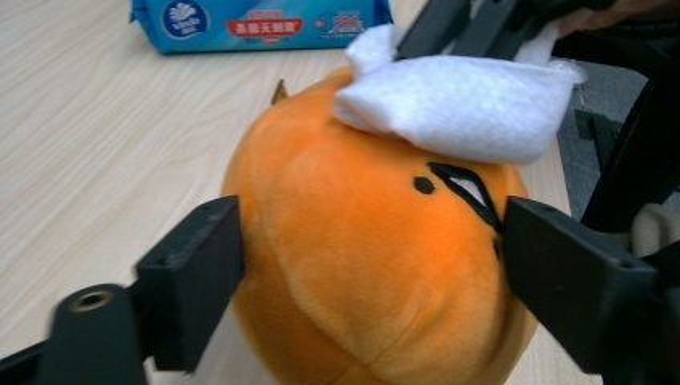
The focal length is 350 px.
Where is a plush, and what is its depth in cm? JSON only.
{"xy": [374, 302], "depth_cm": 8.3}
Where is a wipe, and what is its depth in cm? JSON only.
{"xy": [475, 108], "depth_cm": 8.4}
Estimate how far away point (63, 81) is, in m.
0.266
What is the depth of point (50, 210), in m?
0.194
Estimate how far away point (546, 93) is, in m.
0.084
